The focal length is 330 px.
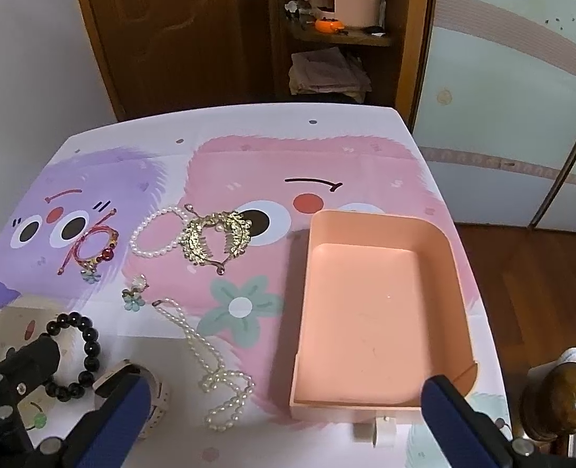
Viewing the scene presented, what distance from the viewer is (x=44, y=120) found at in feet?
3.076

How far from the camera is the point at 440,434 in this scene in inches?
3.15

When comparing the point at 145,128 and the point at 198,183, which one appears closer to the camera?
the point at 198,183

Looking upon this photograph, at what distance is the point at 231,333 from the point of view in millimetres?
261

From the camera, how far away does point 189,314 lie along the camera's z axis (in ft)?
0.902

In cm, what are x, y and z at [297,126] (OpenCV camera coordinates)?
(1.5, -17.1, 49.4)

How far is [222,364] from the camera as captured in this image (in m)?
0.240

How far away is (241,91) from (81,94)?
763mm

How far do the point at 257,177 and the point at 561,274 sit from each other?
1463mm

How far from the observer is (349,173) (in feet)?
1.338

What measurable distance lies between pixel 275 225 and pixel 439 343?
203 mm

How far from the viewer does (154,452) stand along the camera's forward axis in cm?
18.9

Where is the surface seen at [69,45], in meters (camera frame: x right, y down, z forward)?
(-0.932, -0.876, 0.993)

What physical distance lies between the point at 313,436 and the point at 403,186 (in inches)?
12.21

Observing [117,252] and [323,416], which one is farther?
[117,252]

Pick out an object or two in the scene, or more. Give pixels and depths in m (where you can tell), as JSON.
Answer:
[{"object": "pearl necklace", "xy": [214, 368]}, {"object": "pink tray", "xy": [438, 289], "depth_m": 0.271}]

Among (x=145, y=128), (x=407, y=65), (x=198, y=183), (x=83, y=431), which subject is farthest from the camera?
(x=407, y=65)

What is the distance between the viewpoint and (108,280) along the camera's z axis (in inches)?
11.98
